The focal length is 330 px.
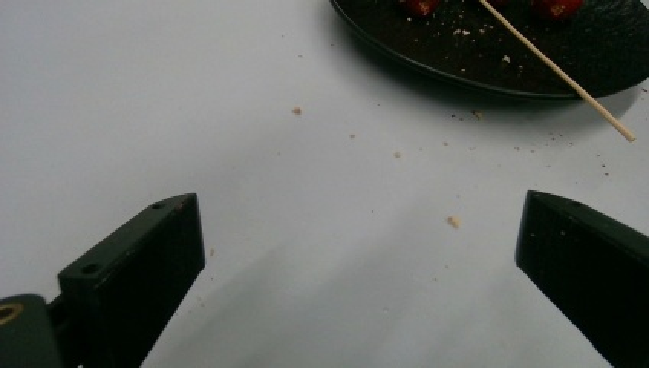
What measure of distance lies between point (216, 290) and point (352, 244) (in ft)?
0.177

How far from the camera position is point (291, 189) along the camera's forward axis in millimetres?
146

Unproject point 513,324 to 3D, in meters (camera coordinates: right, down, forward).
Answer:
(0.068, 0.050, 0.118)

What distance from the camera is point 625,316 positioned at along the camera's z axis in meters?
0.062

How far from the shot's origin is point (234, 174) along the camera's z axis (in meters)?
0.149

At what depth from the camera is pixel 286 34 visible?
8.37 inches

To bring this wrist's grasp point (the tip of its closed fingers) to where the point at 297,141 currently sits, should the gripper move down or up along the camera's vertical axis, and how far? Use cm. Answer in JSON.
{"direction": "up", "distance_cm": 2.8}

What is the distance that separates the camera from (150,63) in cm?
19.0

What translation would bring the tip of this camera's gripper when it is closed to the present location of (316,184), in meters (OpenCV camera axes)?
(-0.013, -0.007, 0.035)

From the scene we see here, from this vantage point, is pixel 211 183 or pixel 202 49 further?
pixel 202 49

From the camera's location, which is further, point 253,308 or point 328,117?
point 328,117

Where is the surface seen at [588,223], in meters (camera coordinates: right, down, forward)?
(0.056, 0.008, 0.070)

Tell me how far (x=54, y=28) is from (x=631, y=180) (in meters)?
0.333

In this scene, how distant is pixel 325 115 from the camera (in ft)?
0.567

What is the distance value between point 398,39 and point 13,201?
201 millimetres

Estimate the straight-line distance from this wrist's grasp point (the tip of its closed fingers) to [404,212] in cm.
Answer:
3.9

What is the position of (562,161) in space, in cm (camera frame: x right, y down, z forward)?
(11.8, -1.1, 16.4)

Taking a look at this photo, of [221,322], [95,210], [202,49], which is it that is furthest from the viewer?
[202,49]

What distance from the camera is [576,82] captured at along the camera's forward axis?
170mm

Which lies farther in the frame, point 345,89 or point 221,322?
point 345,89

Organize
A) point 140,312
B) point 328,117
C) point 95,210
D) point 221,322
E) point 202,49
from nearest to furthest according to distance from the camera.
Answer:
point 140,312
point 221,322
point 95,210
point 328,117
point 202,49

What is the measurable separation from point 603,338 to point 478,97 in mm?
149

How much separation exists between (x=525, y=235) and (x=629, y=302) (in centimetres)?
2.8

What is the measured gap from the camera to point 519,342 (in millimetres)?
115

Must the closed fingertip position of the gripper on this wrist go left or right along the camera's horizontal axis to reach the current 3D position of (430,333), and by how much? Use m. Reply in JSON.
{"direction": "right", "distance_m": 0.027}

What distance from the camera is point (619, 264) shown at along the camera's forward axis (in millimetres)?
63

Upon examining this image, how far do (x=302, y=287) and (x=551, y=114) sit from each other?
16.7cm
